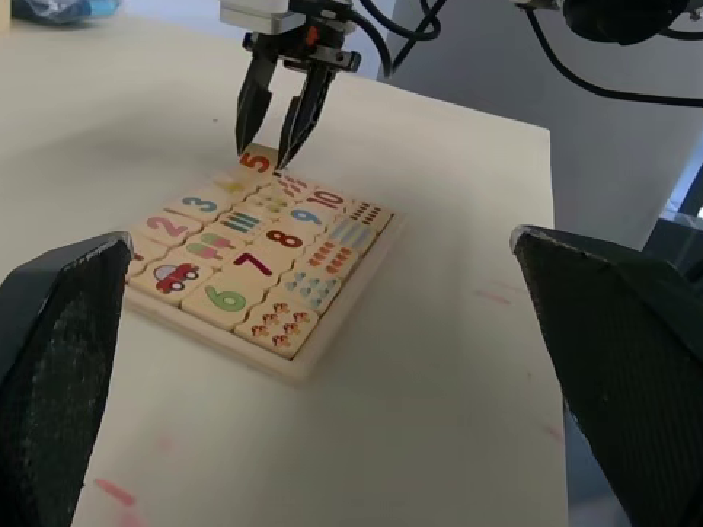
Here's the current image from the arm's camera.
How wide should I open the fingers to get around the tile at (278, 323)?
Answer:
2.7 centimetres
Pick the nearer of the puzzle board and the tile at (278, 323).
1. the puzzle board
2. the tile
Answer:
2
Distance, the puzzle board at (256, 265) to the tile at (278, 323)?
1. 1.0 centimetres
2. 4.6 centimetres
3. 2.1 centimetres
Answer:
2
